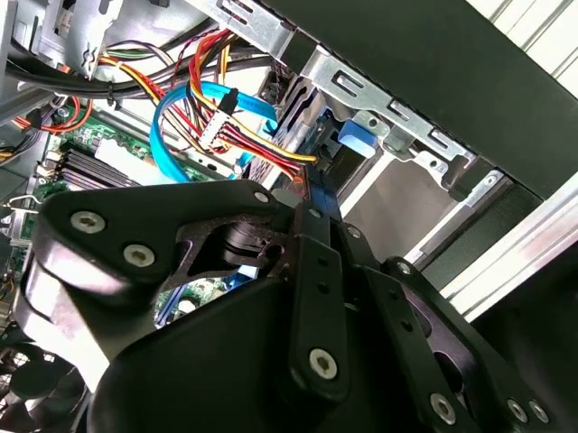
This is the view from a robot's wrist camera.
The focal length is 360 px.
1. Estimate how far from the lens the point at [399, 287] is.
10.0 cm
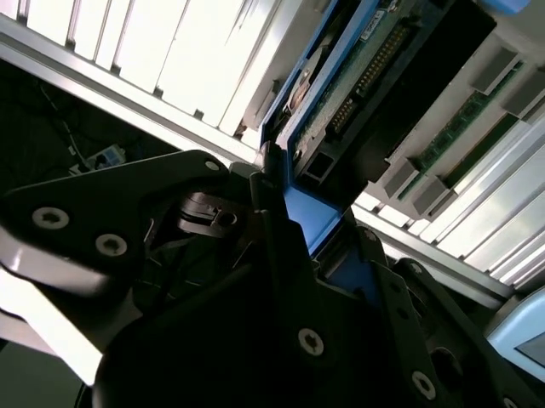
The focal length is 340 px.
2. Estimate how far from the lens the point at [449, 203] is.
30.5 cm
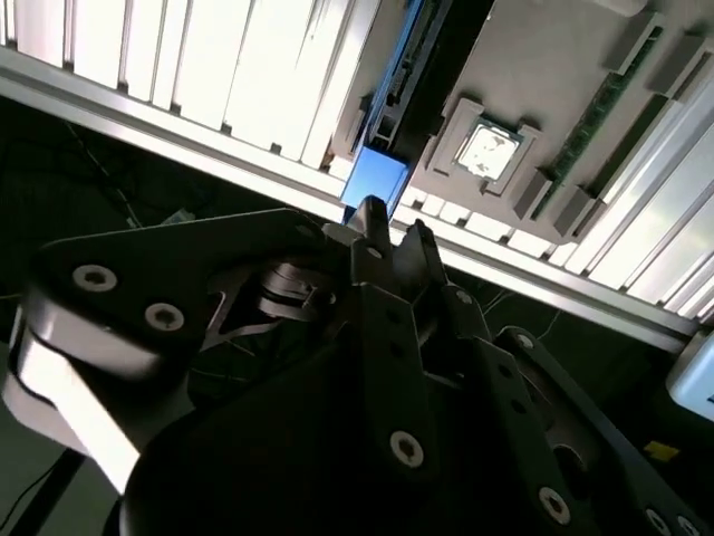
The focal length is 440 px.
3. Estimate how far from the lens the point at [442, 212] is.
35.7 cm
